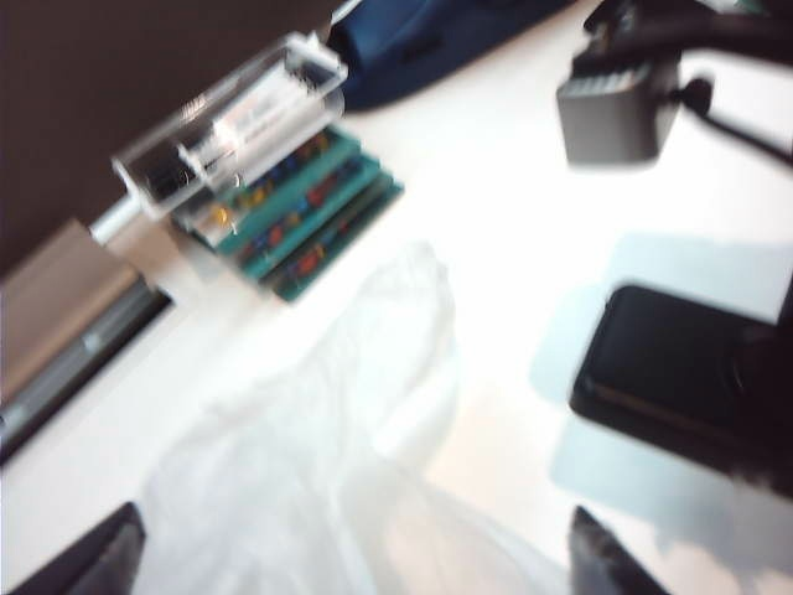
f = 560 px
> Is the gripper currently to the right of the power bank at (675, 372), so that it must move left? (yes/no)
no
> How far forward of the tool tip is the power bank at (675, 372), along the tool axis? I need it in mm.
83 millimetres
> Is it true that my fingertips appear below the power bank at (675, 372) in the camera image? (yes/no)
yes
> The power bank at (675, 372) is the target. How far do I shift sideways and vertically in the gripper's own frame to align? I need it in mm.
right: 94 millimetres / down: 29 millimetres
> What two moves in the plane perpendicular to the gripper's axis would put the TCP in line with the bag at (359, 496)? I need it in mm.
left: 17 millimetres / down: 155 millimetres
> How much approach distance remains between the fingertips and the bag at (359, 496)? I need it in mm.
144 millimetres
